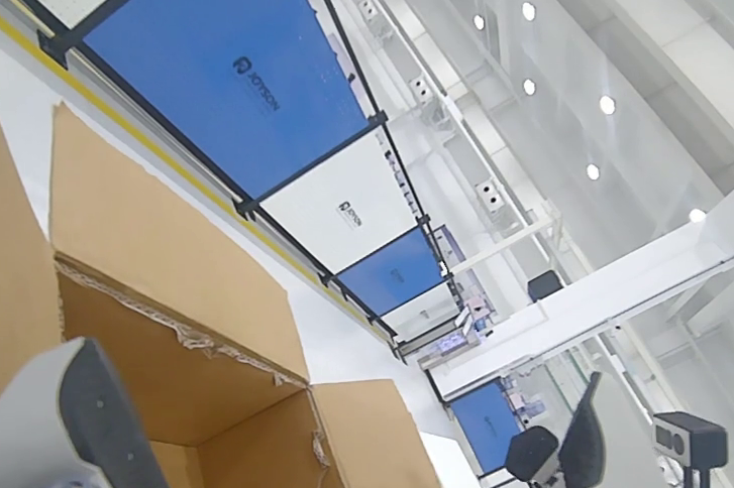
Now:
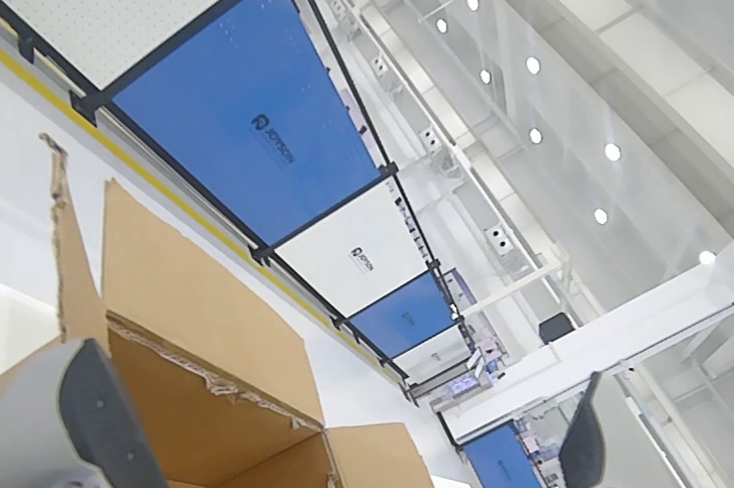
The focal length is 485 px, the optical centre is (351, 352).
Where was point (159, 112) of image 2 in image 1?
[132, 52]
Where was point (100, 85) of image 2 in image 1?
[70, 23]
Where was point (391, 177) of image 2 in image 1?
[380, 128]
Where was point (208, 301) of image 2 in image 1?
[180, 248]
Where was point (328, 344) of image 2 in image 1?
[315, 301]
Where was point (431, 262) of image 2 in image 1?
[421, 218]
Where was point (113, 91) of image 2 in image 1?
[84, 30]
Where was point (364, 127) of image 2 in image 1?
[353, 75]
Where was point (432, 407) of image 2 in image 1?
[420, 365]
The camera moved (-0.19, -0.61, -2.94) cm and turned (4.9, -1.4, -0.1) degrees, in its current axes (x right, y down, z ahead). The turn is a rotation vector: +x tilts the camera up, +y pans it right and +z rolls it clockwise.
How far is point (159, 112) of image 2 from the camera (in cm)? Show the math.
Match in image 1: (132, 52)
Lens distortion: too large to triangulate
Depth by eye ≈ 233.5 cm
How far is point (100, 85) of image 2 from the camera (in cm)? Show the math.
Match in image 1: (70, 23)
Lens distortion: too large to triangulate
Depth by eye ≈ 212.4 cm
